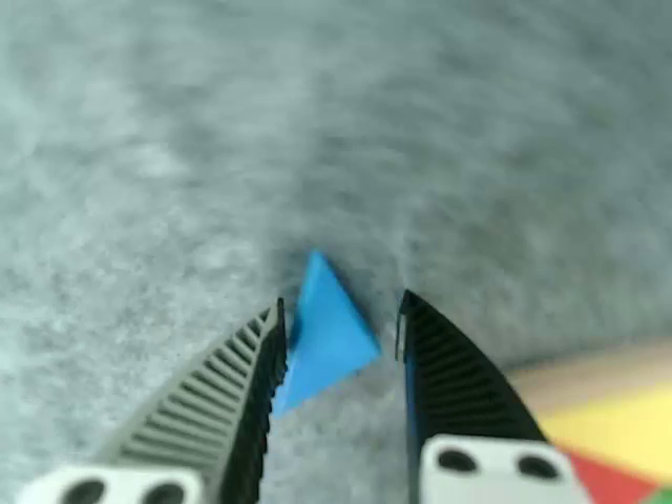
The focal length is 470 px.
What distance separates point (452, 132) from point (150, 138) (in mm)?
68

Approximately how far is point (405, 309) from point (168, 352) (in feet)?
0.223

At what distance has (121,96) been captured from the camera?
101 mm

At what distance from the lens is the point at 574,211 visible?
120mm

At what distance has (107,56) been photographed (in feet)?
0.317

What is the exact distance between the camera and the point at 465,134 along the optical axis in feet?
0.358

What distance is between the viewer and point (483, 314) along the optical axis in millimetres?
134

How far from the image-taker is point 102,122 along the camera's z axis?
0.338 feet

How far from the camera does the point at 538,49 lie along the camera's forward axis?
10.0 centimetres

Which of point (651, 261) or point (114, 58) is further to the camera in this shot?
point (651, 261)

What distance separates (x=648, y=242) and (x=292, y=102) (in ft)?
0.325

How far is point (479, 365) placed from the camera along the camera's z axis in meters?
0.100

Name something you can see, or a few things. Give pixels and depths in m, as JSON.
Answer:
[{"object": "tray", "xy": [588, 372], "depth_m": 0.142}, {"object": "blue triangle", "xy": [323, 331], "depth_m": 0.127}]

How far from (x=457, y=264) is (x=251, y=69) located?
70mm

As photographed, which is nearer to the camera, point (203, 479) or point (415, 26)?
point (203, 479)

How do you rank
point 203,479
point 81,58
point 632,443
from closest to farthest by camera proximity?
point 203,479 < point 81,58 < point 632,443

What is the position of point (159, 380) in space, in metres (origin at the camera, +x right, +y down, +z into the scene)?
(-0.052, 0.037, 0.140)

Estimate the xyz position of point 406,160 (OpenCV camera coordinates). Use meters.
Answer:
(0.017, -0.022, 0.111)
